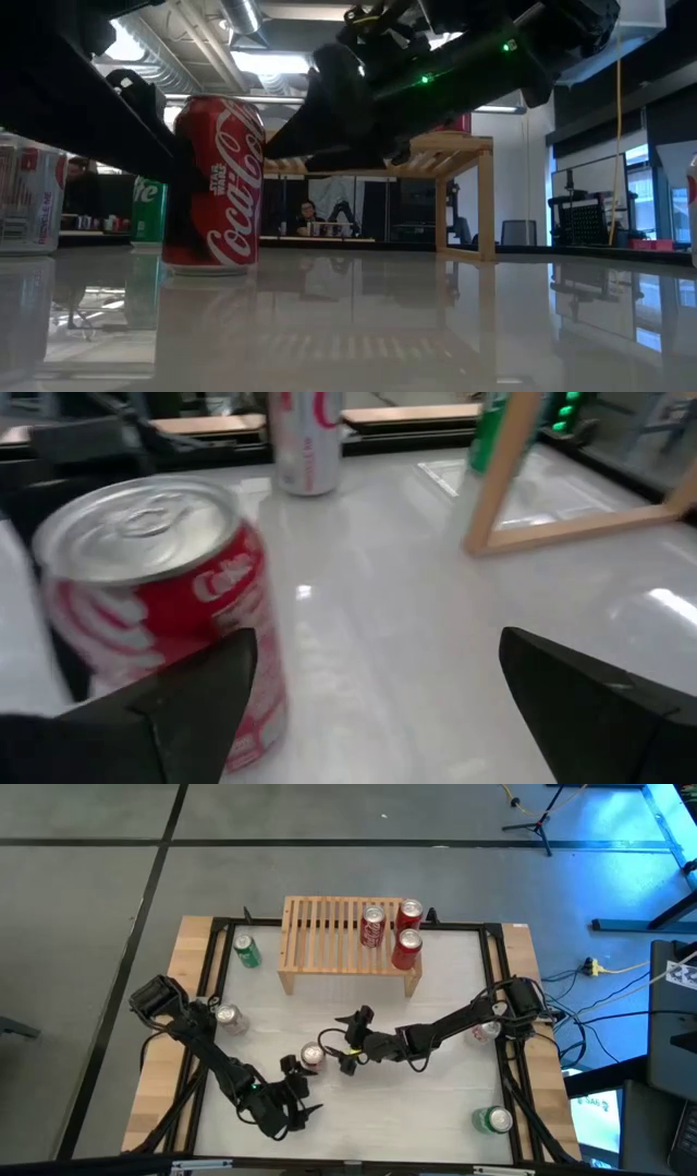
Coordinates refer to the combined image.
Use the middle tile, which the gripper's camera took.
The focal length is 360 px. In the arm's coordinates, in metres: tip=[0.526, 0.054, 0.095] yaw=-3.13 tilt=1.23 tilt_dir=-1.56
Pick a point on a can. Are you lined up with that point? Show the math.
Can: pixel (165, 599)
Going straight down, the gripper lands at: (367, 778)
Error right in the picture ≈ -0.059 m
Error up in the picture ≈ -0.002 m
Picture right, in the arm's axes = (cos(yaw), sin(yaw)) = (cos(-3.13), sin(-3.13)) = (-1.000, -0.012)
Picture up, in the arm's axes = (-sin(yaw), cos(yaw)) = (0.012, -1.000)
Move = error right × picture right + error up × picture up = -0.059 × (-1.000, -0.012) + (-0.002) × (0.012, -1.000) = (0.059, 0.003) m
Target = tip + move = (0.526, 0.054) + (0.059, 0.003) = (0.585, 0.057) m
Length of the move = √(0.059² + 0.003²) = 0.059 m
Lined up (within 0.02 m)? 0.059 ≥ 0.02, so no
